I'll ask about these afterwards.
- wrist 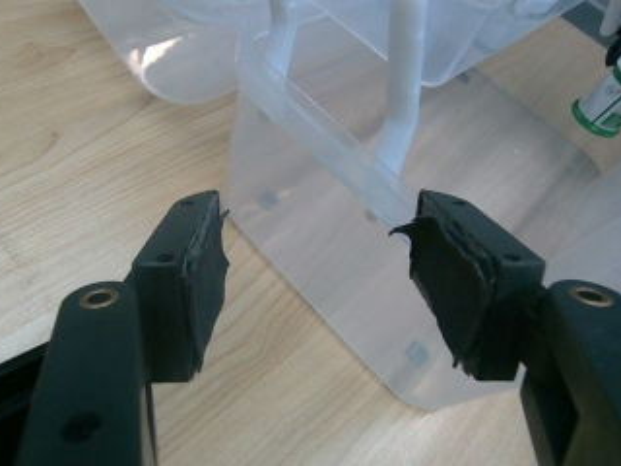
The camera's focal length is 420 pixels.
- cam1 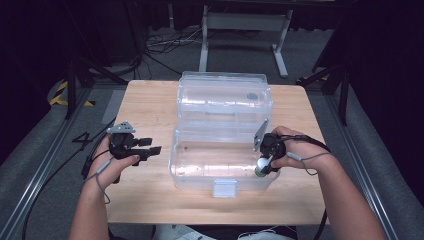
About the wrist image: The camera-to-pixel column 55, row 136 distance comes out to 23.1 cm.
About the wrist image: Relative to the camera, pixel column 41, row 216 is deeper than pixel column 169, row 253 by 12.5 cm.
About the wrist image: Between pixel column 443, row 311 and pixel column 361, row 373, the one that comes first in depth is pixel column 443, row 311.
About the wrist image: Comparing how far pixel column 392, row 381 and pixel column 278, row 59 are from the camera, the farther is pixel column 392, row 381.
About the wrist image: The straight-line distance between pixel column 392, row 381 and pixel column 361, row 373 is 1.6 cm.
